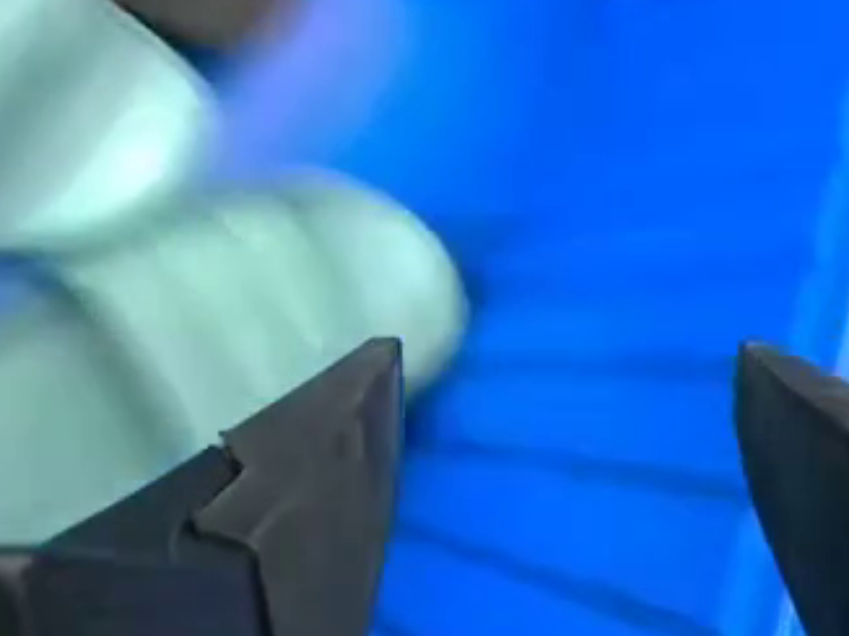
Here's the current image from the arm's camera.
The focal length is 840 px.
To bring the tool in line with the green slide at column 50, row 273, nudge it left.
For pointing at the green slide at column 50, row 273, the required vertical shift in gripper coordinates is down.
